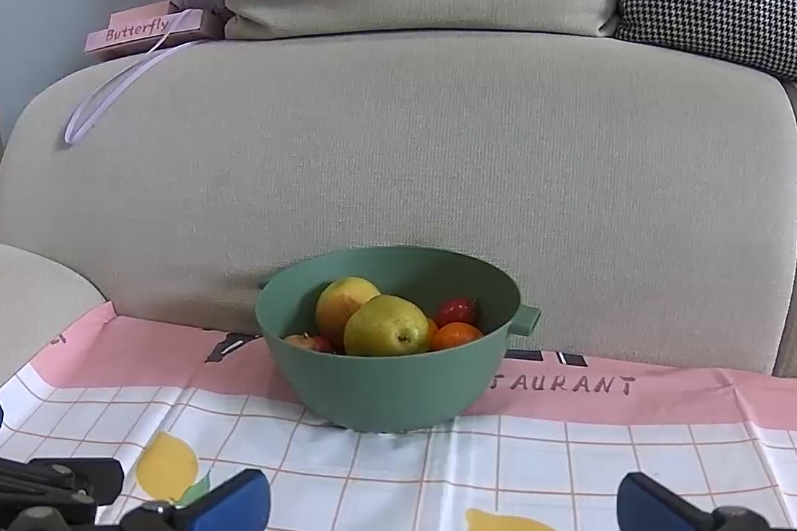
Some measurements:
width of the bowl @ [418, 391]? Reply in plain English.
roughly 0.172 m
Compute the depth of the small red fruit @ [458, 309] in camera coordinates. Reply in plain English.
Depth: 0.448 m.
